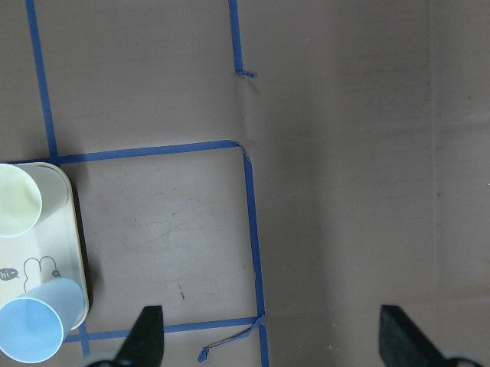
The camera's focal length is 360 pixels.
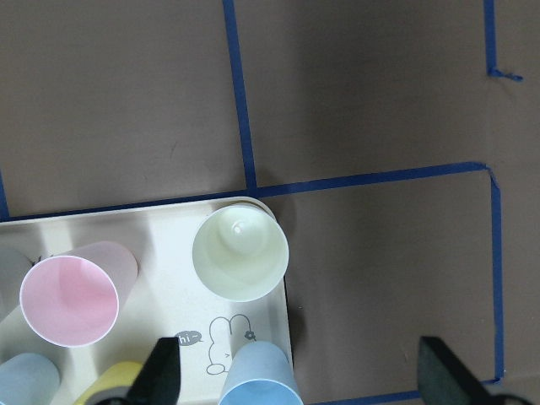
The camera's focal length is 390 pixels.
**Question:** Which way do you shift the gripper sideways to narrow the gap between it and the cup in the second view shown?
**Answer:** left

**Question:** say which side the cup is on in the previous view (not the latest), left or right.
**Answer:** left

